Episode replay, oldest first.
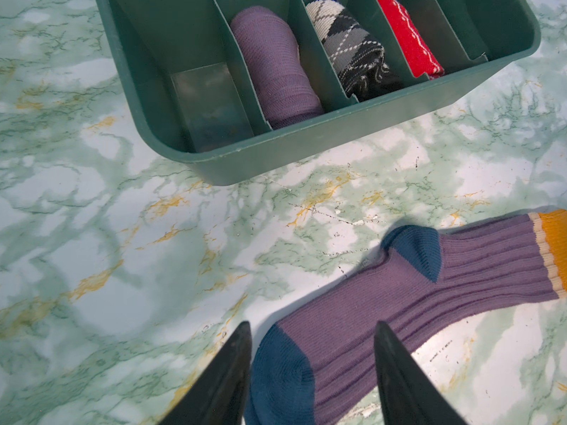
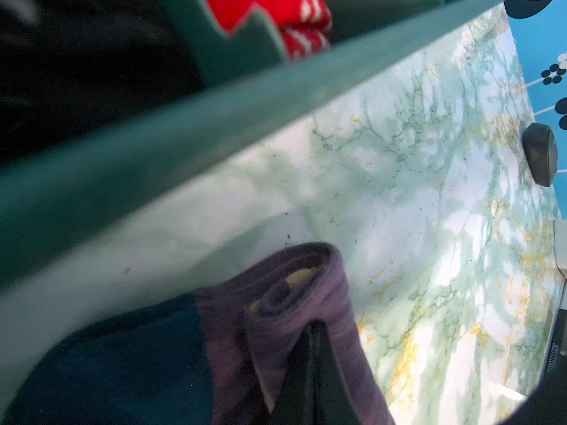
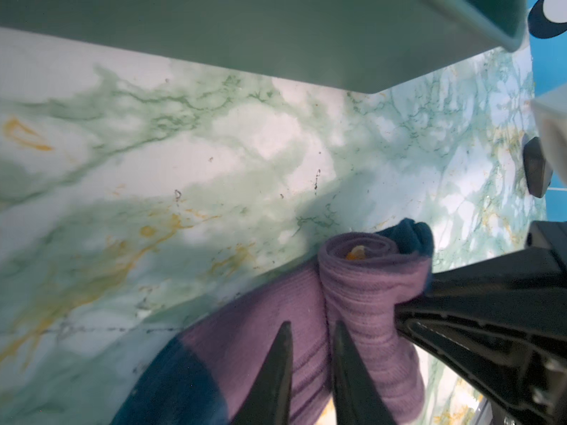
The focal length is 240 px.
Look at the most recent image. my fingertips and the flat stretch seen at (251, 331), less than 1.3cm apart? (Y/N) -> N
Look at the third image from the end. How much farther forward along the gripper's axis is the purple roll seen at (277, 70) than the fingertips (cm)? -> Roughly 13cm ahead of the tips.
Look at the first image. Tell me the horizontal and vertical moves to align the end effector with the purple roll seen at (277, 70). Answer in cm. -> I'd say 2cm to the left and 9cm up.
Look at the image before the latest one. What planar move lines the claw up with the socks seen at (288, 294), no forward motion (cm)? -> Just 1cm to the left and 2cm up.
